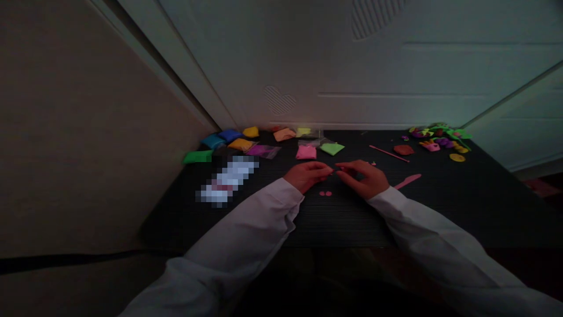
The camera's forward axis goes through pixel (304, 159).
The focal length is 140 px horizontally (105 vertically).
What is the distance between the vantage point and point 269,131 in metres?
0.42

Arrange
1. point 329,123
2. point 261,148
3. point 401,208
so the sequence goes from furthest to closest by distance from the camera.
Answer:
point 329,123
point 261,148
point 401,208

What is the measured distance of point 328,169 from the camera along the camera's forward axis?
9.94 inches

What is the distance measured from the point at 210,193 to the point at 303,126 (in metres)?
0.33

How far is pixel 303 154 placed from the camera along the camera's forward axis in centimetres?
35.1

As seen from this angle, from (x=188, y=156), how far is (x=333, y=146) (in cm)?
37.0

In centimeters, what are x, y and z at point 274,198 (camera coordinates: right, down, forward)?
(-5.0, 8.5, 23.0)

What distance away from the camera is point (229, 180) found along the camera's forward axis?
31.0cm

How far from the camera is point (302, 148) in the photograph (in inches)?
14.32

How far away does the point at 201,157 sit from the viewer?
35.2cm

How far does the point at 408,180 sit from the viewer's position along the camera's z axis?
1.045 feet

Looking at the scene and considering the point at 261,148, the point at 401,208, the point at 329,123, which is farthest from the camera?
the point at 329,123

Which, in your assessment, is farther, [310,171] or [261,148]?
[261,148]

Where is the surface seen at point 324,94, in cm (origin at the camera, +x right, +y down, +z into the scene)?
(6.0, -26.6, 42.8)

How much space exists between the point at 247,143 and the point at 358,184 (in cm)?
30.6

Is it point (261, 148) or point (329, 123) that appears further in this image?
point (329, 123)

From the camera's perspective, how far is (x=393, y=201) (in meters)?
0.22

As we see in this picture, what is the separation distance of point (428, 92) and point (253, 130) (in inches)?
21.97

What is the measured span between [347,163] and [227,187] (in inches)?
10.39

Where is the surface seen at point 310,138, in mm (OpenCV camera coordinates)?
(16, -79, 400)

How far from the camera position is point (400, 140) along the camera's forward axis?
1.328 feet

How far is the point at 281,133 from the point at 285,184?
0.749 ft

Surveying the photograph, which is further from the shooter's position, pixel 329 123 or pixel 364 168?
pixel 329 123
